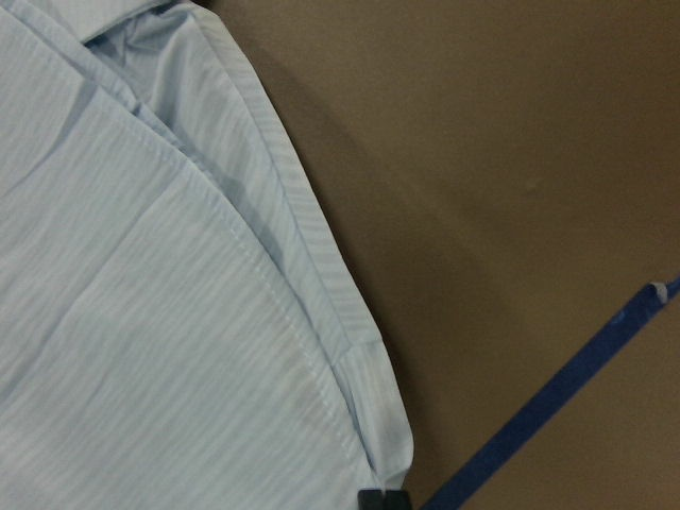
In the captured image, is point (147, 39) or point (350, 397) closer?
point (350, 397)

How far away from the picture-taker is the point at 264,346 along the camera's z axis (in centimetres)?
20.2

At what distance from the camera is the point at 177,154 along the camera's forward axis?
208mm

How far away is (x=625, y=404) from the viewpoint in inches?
7.12

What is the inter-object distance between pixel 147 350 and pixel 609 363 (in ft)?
0.608

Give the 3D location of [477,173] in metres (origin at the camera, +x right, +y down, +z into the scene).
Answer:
(0.053, -0.031, 0.190)

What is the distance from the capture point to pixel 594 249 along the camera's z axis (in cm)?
18.3

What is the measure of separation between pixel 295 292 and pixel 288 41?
10.3cm

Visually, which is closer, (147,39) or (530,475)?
(530,475)

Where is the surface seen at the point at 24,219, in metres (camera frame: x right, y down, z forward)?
(-0.143, -0.015, 0.222)

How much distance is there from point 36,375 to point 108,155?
4.10 inches

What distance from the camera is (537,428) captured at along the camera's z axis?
18.6 cm

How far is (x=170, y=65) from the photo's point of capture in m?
0.209

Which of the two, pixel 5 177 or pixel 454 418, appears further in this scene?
pixel 5 177

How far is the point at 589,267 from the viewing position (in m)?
0.183

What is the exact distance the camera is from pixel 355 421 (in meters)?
0.178

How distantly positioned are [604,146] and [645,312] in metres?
0.063

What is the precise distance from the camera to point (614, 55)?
0.597 ft

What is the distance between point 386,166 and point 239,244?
0.068 m

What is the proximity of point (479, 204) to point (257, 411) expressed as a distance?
0.402 ft

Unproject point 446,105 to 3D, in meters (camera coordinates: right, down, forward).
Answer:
(0.041, -0.058, 0.192)
